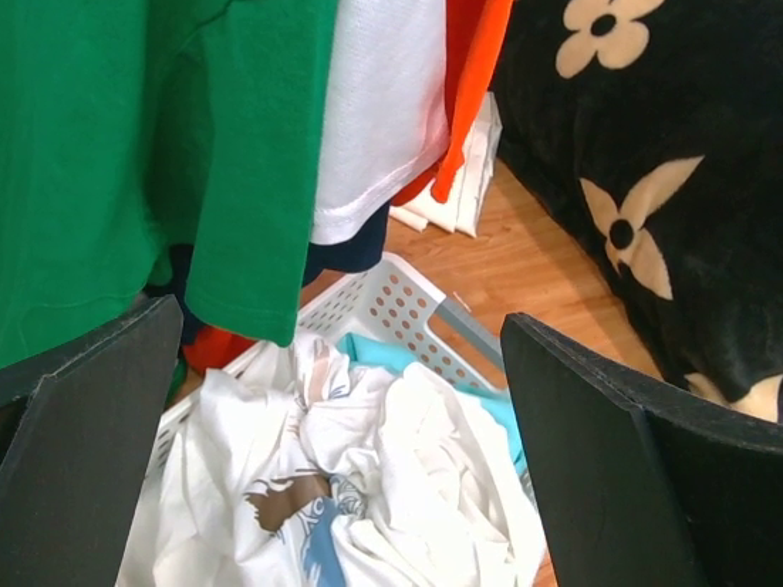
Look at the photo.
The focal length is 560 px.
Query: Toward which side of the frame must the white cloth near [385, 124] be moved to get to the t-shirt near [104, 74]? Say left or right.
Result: Left.
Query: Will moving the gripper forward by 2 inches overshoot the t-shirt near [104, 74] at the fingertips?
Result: No.
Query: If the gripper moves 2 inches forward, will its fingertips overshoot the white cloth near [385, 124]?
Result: No.
